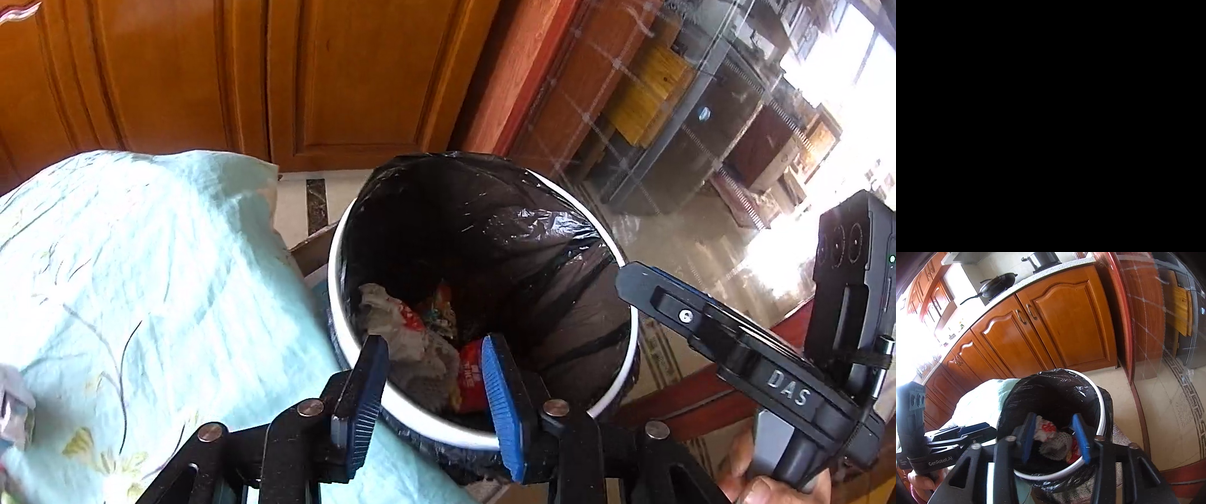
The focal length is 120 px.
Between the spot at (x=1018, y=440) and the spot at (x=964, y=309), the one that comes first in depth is the spot at (x=1018, y=440).
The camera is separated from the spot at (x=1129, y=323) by 40 centimetres.
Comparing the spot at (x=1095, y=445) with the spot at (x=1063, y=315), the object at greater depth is the spot at (x=1063, y=315).
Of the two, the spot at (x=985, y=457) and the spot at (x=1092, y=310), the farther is the spot at (x=1092, y=310).
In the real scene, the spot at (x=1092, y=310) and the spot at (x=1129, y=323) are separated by 22 centimetres, point to point.
